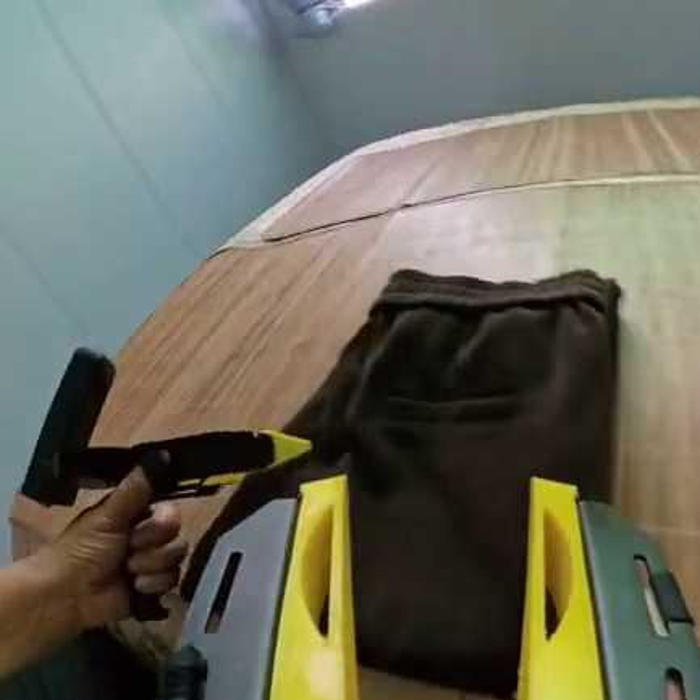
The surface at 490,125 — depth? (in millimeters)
1249

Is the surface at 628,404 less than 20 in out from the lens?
yes

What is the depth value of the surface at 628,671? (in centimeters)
4.9

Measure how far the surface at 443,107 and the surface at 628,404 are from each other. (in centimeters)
203.3

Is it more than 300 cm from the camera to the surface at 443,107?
no

